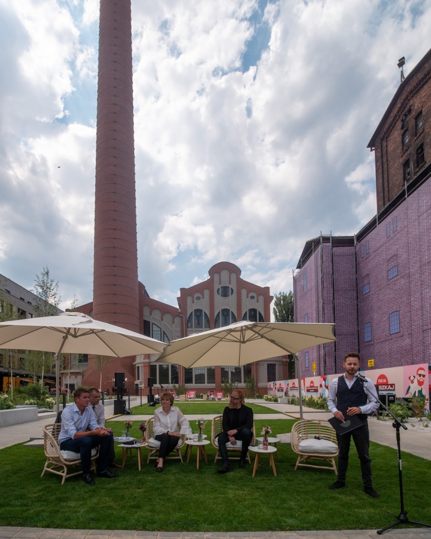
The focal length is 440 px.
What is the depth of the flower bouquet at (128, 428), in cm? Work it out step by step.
Opposite edges: (128, 420), (128, 437)
Real size: about 29.4 cm
Size in the image = 437 - 420 = 17 px
Depth = focal length * real size / size in the image = 440 * 29.4 / 17 = 760.9 cm
